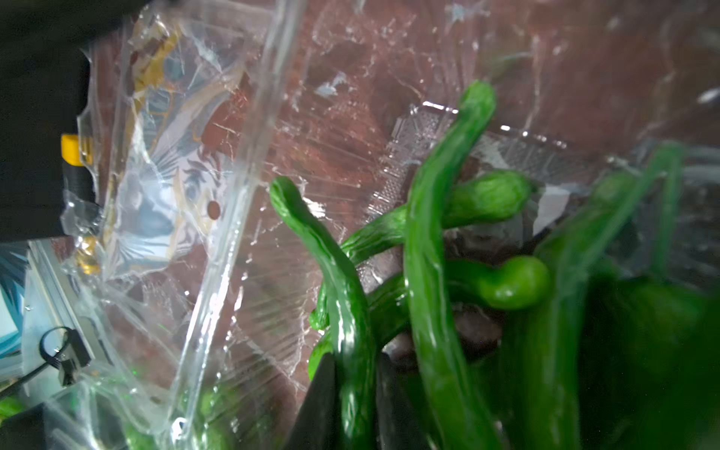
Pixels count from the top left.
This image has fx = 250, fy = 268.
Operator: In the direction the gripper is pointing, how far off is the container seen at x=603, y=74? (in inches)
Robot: 1.0
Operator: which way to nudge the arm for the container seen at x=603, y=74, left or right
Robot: right
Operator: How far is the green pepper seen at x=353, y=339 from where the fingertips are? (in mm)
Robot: 27
